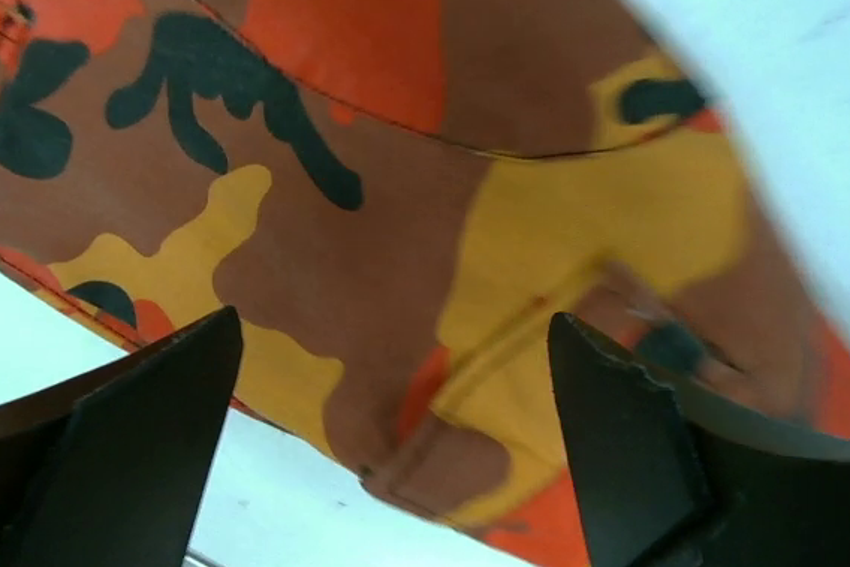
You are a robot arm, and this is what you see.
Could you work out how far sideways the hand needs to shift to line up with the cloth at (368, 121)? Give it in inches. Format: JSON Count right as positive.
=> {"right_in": -0.4}
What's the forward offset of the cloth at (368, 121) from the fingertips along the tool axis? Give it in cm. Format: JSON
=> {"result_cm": 8.2}
